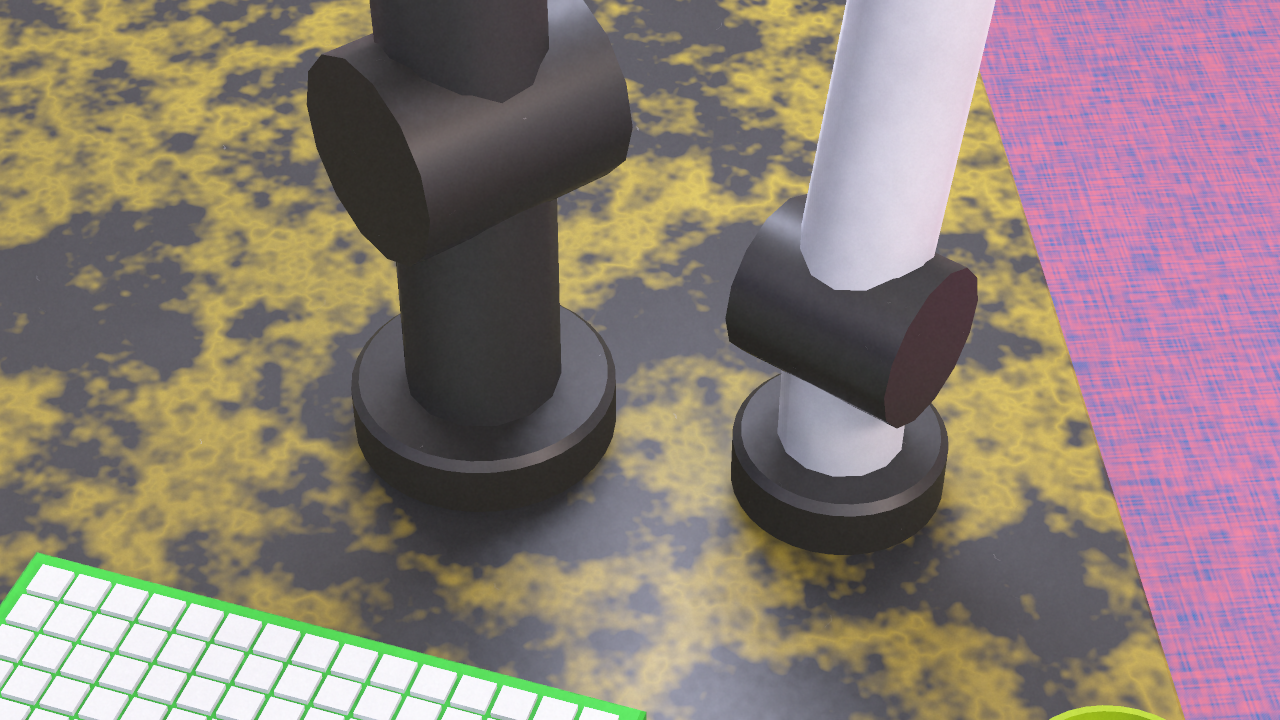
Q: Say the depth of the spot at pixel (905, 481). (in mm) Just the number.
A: 1089
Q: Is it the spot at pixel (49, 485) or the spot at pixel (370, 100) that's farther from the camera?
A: spot at pixel (49, 485)
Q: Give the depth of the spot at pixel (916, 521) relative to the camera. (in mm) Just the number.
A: 1100
